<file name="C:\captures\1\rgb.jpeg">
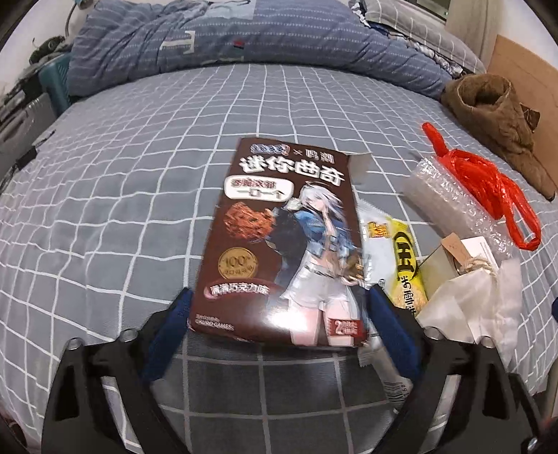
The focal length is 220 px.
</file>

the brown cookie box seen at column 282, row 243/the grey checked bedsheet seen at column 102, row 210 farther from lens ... the grey checked bedsheet
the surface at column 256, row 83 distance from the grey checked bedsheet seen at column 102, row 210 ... 43.7cm
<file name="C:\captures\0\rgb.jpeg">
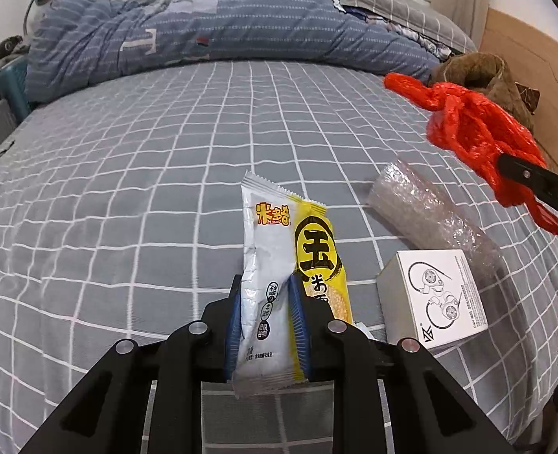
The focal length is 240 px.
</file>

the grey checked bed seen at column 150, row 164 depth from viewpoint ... 24.5cm
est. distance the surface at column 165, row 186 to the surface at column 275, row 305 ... 17.7cm
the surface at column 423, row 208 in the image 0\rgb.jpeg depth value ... 17.3cm
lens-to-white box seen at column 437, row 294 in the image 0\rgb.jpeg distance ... 13.0cm
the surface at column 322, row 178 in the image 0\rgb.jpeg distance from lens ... 24.6cm
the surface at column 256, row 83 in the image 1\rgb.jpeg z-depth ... 44.3cm
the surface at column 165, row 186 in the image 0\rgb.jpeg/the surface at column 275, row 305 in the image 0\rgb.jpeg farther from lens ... the surface at column 165, row 186 in the image 0\rgb.jpeg
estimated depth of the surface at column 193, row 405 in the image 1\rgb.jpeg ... 9.1cm
